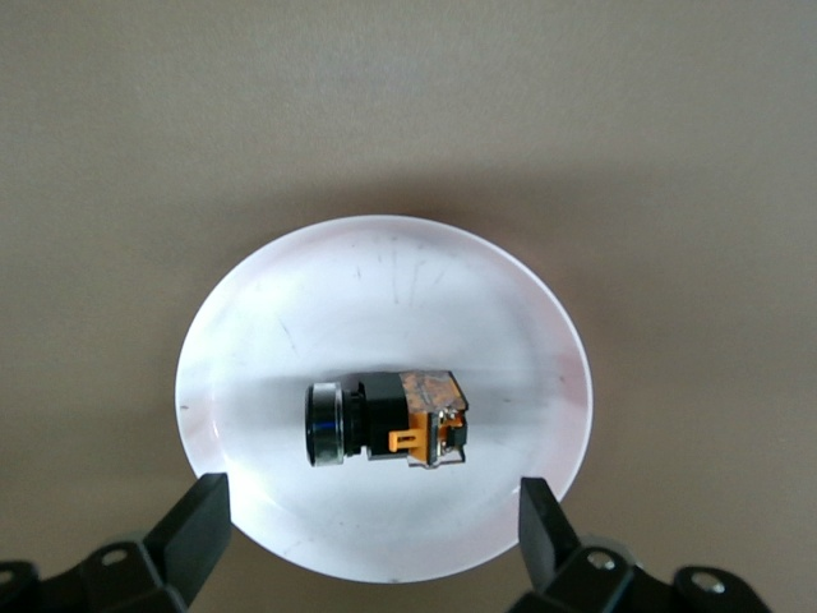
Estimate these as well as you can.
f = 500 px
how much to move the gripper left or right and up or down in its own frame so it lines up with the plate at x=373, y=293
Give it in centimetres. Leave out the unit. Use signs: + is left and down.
[+0.6, -6.0]
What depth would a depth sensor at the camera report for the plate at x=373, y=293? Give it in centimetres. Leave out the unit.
22.0
